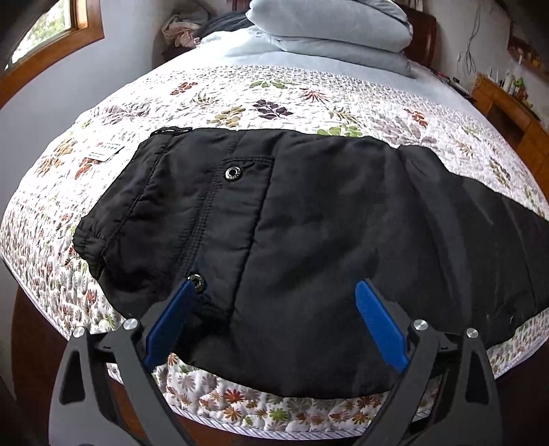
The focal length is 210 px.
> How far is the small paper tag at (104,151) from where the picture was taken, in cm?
28.8
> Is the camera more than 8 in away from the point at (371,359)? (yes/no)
no
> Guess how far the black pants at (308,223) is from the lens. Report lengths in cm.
15.5
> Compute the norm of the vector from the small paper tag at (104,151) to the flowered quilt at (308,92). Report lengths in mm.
489
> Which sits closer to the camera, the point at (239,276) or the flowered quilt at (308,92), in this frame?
point at (239,276)
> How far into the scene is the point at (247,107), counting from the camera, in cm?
38.1
